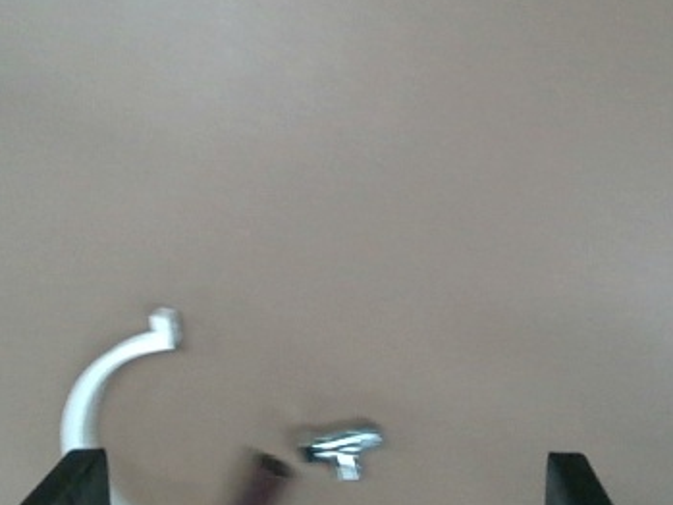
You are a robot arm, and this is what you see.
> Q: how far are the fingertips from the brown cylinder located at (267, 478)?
about 43.2 cm
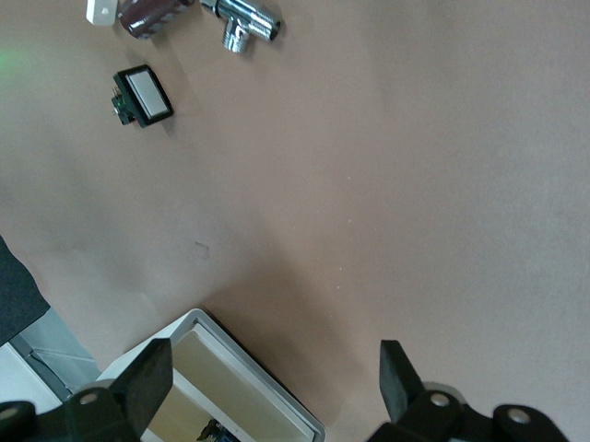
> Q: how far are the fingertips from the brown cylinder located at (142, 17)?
about 28.0 cm
